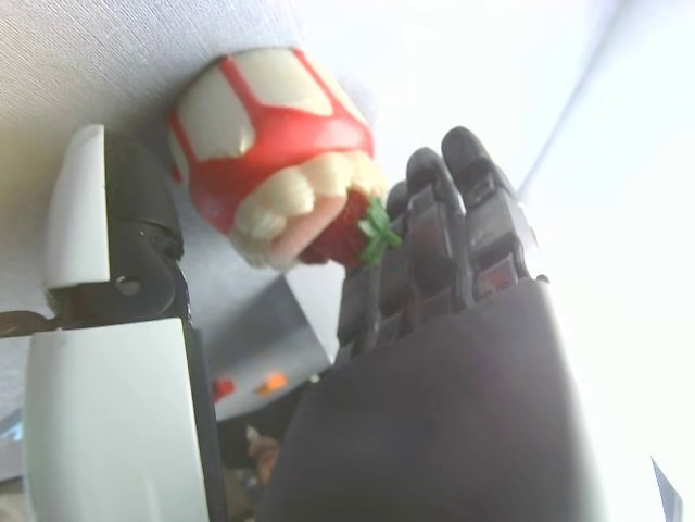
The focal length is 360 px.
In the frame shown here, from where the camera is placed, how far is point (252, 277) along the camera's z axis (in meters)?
0.240

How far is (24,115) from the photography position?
9.0 centimetres

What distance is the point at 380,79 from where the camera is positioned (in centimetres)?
15.4

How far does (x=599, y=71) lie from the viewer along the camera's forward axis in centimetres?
24.9

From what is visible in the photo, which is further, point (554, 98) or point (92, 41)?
point (554, 98)

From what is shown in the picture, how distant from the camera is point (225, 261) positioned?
0.205 m

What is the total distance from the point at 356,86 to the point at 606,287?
394 mm

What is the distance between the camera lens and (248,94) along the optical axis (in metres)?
0.101

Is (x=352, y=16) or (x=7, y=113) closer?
(x=7, y=113)

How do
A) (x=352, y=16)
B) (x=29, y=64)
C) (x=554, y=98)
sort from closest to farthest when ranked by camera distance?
(x=29, y=64) < (x=352, y=16) < (x=554, y=98)

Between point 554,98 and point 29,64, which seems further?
point 554,98

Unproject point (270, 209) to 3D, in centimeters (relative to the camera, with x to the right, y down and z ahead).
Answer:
(-2.9, -2.0, 10.2)

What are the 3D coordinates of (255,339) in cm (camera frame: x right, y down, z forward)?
(-12.1, 6.4, 37.2)

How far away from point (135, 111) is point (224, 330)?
222 millimetres

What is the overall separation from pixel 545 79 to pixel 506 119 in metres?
0.032

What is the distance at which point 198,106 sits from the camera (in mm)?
105

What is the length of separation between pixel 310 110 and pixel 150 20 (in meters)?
0.045

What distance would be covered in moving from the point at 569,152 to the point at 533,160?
31mm

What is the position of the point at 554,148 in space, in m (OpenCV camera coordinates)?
(0.172, -0.122, 0.336)

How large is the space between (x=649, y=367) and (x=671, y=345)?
60 millimetres

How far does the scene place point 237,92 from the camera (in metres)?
0.102

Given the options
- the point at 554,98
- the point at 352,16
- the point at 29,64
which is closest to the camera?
the point at 29,64

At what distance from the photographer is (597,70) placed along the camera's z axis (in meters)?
0.248
